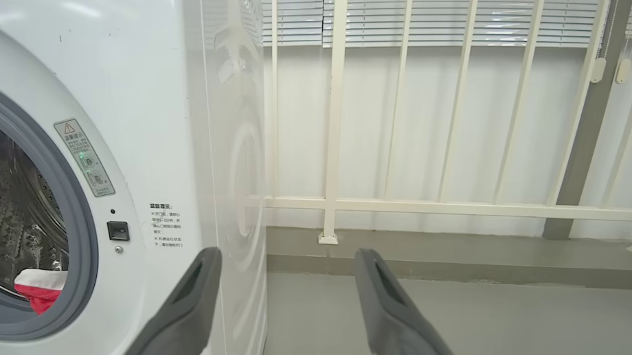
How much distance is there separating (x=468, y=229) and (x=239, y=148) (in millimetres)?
1267

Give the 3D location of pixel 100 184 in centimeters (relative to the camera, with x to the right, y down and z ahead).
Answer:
(-22.5, 0.5, 32.9)

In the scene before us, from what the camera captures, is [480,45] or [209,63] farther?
[480,45]

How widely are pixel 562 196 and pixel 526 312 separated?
1.883 feet

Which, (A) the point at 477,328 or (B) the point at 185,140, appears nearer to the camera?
(B) the point at 185,140

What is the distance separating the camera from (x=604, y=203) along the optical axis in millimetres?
1309

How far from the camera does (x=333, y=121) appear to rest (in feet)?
4.043

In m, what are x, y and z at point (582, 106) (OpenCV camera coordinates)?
(0.909, -0.240, 1.285)

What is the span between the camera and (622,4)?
122.5 centimetres

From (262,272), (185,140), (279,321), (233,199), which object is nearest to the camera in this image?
(185,140)

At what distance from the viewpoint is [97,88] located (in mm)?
293

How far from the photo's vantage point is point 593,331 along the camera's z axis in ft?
3.169

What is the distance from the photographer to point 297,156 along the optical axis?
1.379 m

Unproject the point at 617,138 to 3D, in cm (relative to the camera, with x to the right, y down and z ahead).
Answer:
(108.2, -13.7, 133.5)

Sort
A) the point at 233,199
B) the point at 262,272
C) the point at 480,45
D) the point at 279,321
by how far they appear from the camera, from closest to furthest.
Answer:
the point at 233,199 → the point at 262,272 → the point at 279,321 → the point at 480,45

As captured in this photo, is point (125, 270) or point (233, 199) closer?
point (125, 270)

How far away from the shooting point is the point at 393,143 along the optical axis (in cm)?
130.7

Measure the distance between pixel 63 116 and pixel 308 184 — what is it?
1.105 m

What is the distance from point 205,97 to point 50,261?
650mm

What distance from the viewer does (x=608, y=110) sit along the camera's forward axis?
1329 mm

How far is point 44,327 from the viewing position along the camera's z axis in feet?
1.200

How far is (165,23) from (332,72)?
37.44 inches

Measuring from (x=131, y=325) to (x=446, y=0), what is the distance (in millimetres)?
1312
